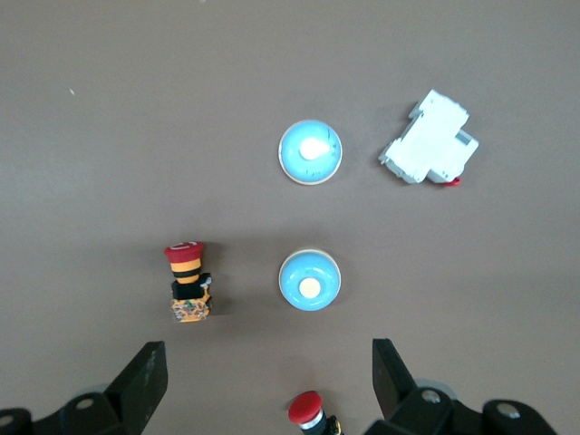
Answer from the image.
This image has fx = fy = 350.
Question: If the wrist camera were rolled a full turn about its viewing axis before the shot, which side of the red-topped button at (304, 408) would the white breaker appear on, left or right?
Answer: right

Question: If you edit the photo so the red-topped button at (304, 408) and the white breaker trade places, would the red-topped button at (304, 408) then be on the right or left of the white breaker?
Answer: right

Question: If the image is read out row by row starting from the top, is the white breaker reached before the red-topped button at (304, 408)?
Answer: yes

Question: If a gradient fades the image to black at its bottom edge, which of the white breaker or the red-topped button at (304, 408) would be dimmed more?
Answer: the red-topped button

